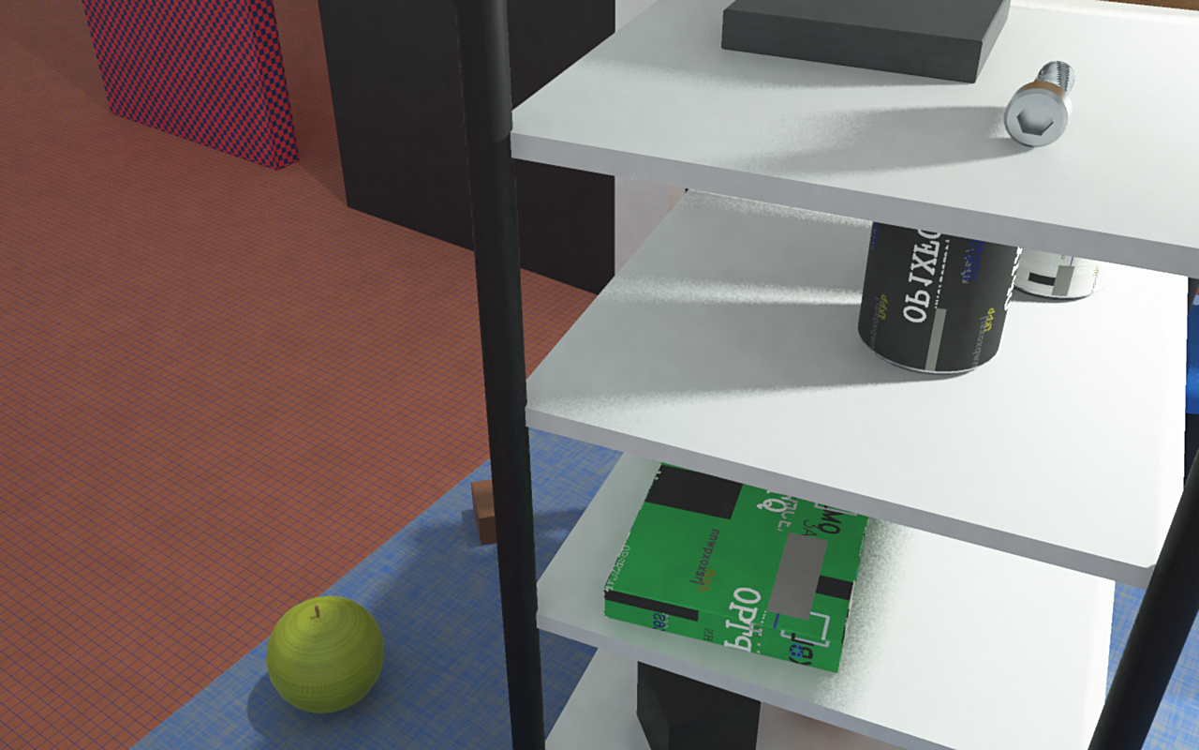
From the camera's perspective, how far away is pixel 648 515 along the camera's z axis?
0.681 meters

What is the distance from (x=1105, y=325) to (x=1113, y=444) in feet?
0.366

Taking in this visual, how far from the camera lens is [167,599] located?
5.730 feet

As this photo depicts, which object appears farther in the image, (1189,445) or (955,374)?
(1189,445)

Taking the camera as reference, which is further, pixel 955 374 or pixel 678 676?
pixel 678 676

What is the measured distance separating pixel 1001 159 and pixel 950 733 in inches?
11.61

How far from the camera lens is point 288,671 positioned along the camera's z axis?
29.39 inches

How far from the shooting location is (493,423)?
1.861 feet

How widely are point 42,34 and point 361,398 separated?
105.16 inches

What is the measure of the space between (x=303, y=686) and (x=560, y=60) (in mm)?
1713

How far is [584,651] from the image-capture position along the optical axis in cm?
83.0

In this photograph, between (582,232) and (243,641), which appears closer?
(243,641)

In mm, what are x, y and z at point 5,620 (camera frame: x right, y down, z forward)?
(-894, 368, 1714)

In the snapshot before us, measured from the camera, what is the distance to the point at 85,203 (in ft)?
9.465

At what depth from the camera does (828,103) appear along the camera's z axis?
0.509 metres

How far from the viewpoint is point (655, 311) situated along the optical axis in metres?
0.641

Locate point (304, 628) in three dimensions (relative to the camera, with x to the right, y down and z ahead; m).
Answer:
(-0.195, 0.168, 0.754)
